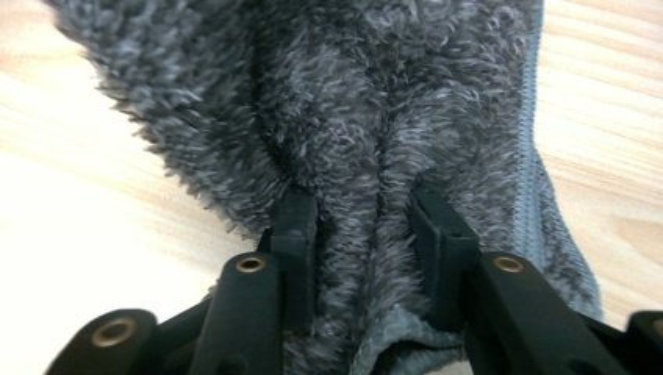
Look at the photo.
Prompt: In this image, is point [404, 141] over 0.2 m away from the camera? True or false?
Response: false

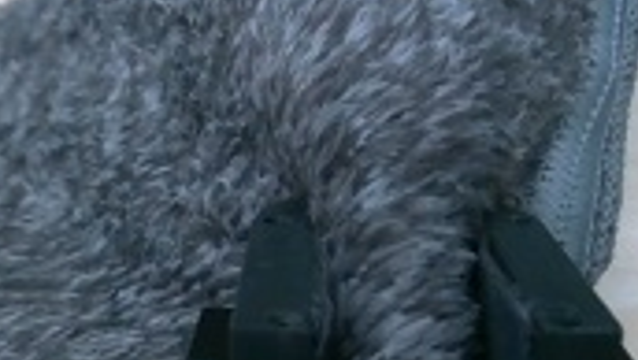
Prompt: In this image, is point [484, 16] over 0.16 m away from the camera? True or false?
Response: false

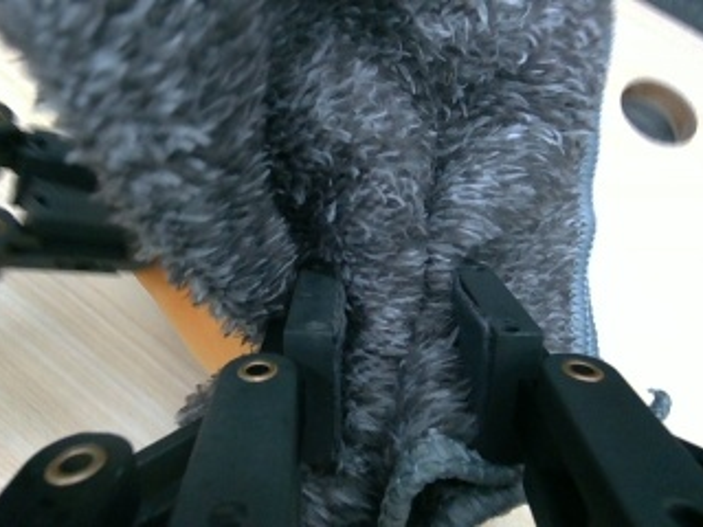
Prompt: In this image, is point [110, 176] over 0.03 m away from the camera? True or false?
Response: true

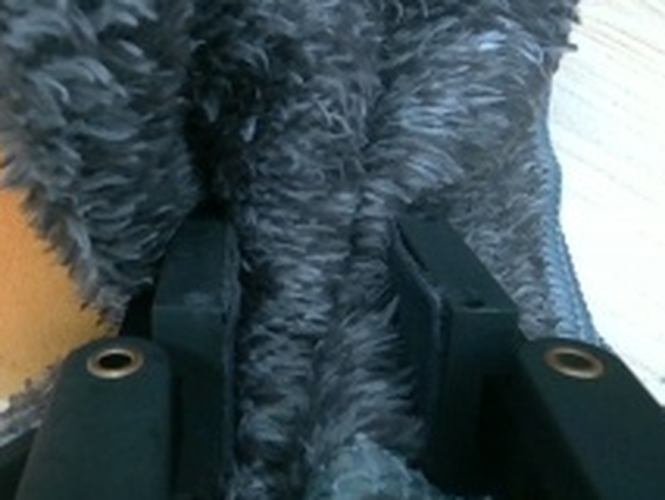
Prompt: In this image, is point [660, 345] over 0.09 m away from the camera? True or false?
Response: true

